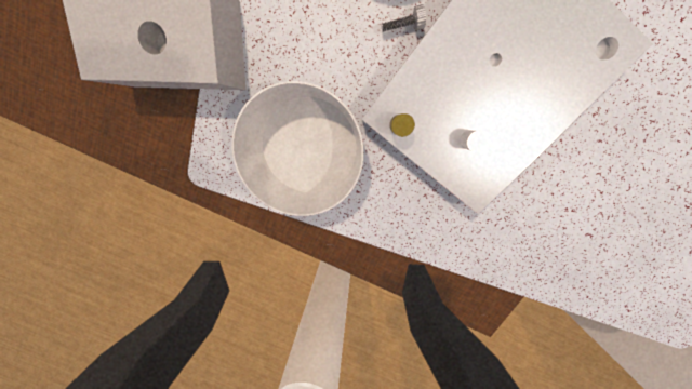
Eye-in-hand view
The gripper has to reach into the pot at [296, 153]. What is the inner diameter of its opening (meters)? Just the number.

0.119

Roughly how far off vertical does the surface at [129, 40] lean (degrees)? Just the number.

90

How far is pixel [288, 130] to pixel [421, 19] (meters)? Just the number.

0.164

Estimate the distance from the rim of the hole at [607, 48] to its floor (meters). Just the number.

0.008

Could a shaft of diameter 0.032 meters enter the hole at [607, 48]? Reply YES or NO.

NO

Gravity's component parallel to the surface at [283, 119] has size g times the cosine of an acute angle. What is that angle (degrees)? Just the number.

90

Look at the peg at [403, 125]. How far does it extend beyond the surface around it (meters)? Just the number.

0.023

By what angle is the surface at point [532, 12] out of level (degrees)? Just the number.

0

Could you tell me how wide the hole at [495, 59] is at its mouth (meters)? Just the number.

0.011

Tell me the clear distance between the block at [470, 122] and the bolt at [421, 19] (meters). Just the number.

0.004

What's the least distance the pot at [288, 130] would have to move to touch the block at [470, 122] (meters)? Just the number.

0.005

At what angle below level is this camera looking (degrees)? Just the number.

73

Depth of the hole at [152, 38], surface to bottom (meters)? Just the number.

0.021

